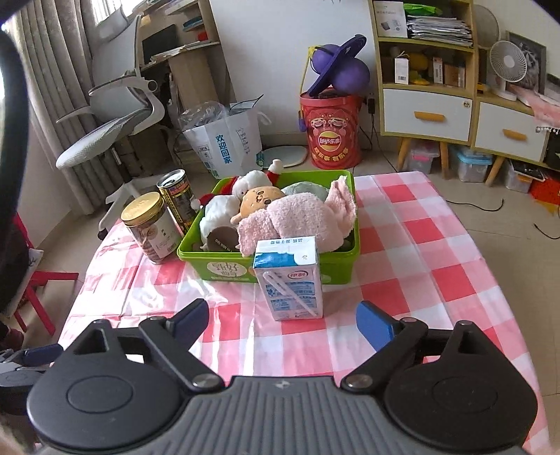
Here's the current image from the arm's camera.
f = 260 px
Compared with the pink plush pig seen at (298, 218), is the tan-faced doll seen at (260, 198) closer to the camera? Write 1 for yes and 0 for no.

0

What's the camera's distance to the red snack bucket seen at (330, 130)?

39.7 in

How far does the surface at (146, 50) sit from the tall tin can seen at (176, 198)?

65.8 in

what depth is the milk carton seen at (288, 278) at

10.1 in

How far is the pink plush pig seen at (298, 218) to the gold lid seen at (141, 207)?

11.0 in

